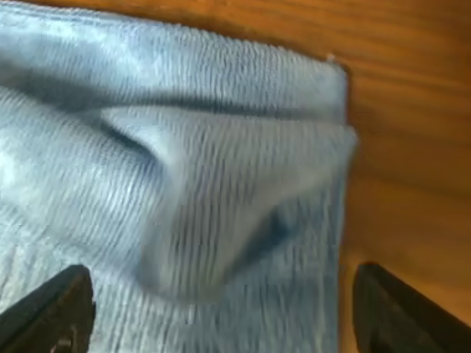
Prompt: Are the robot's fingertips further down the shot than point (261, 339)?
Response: No.

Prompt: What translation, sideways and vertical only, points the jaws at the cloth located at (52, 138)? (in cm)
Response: 5.2 centimetres left, 2.1 centimetres up.

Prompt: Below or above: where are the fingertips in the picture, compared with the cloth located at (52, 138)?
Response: Below.

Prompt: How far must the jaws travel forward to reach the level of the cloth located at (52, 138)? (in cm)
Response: About 4.5 centimetres.

